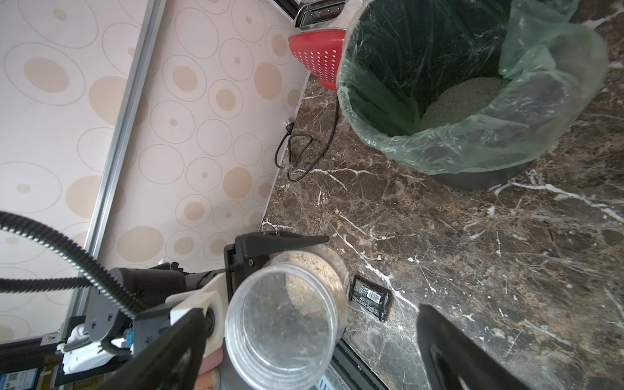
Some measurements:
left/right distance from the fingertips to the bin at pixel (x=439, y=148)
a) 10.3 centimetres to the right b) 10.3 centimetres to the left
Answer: a
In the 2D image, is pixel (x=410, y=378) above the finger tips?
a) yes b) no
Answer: b
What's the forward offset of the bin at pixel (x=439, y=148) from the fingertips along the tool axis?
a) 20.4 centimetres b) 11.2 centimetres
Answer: b
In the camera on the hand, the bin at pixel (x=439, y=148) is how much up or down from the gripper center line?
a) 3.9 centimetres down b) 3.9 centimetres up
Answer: b
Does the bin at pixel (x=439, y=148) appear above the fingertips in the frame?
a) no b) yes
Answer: b
